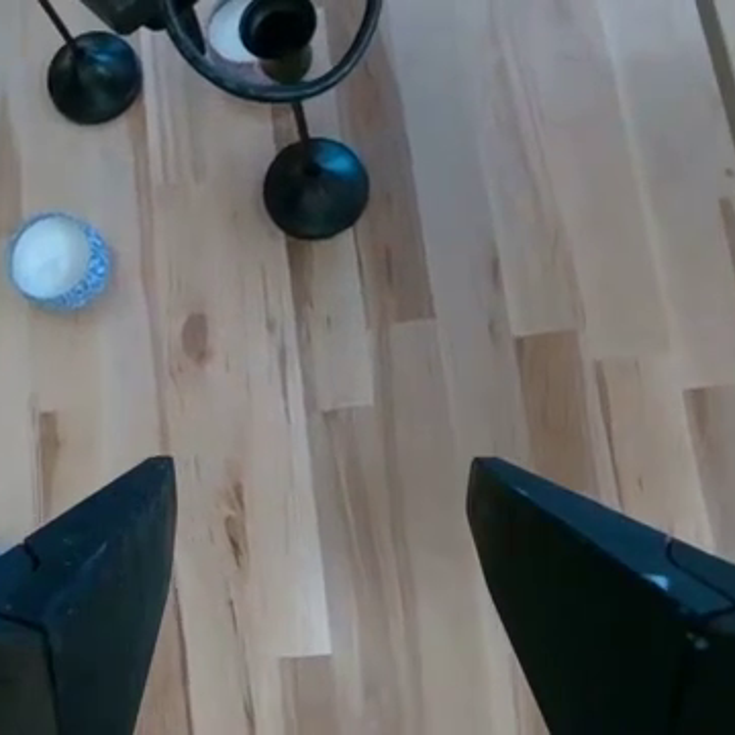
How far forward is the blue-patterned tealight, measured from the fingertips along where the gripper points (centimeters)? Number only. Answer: 32.8
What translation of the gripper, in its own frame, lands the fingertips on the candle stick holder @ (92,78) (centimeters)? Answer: 13.5 left, 8.5 up and 40.0 forward
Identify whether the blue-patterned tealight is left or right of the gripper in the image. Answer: left
